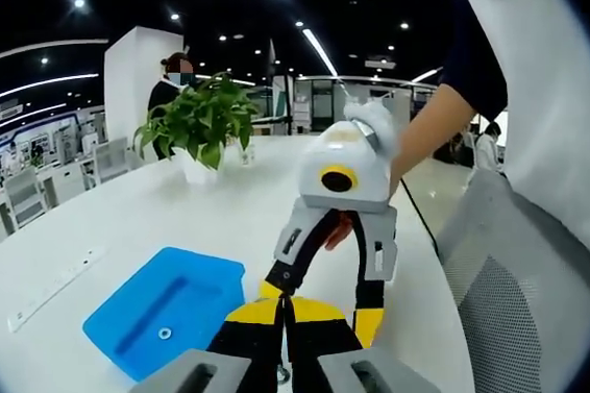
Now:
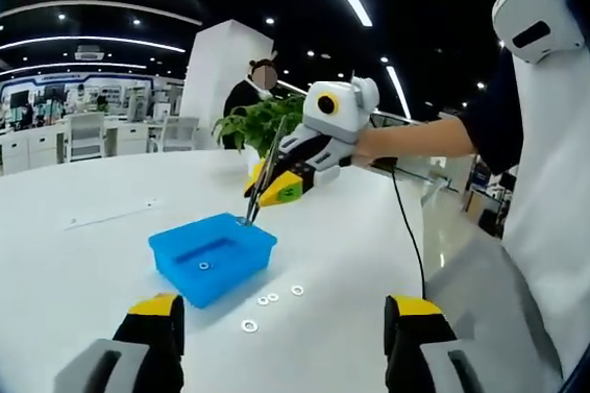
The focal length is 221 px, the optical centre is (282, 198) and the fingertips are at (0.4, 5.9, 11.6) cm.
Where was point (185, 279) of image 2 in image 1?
[144, 366]
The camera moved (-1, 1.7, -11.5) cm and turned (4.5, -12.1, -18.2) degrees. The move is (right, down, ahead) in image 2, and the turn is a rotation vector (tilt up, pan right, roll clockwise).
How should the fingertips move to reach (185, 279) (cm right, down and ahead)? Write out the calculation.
Match in image 1: (144, 366)
Lens distortion: too large to triangulate
Depth by eye ≈ 22.6 cm
Right of the camera ≈ -11.4 cm
Down from the camera ≈ 9.4 cm
From the fingertips = (right, down, depth) − fingertips = (-11.4, 9.4, 22.6) − (0.4, 5.9, 11.6) = (-11.8, 3.5, 11.0) cm
Would closing now pinch that exact spot? no
